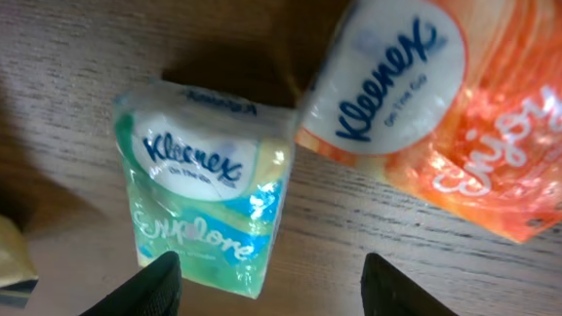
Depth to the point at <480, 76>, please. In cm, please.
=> That's 6.5 centimeters.
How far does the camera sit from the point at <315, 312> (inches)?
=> 6.9 inches from the camera.
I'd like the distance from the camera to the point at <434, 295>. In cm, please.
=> Close to 15.2 centimeters.
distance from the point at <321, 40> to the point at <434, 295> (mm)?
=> Somewhere around 130 millimeters.
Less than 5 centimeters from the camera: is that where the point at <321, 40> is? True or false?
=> false
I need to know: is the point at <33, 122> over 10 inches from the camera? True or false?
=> false
